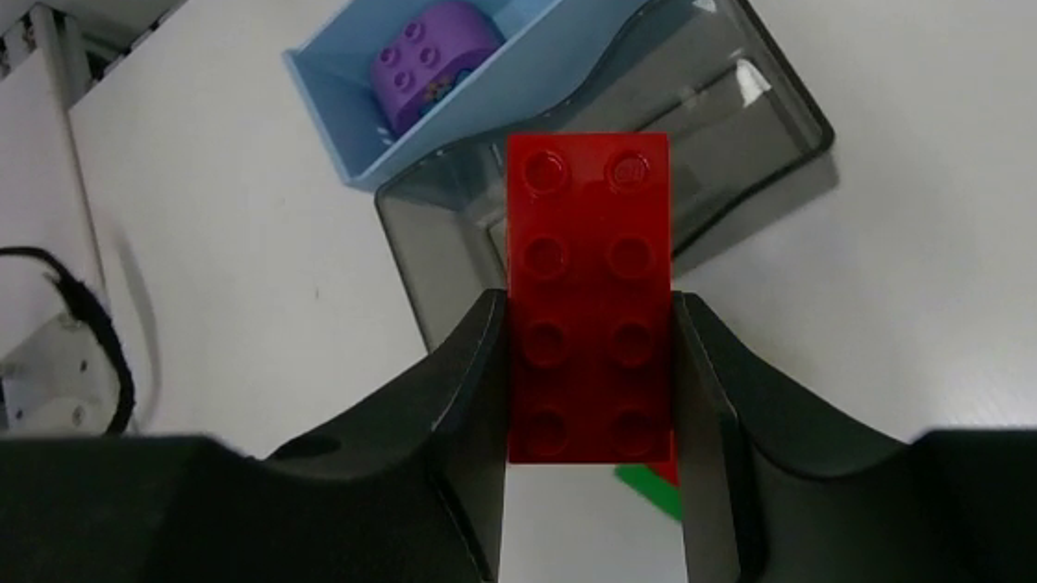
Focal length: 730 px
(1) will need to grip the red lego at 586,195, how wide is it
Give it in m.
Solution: 0.030 m.
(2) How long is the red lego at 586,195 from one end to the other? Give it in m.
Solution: 0.063 m.
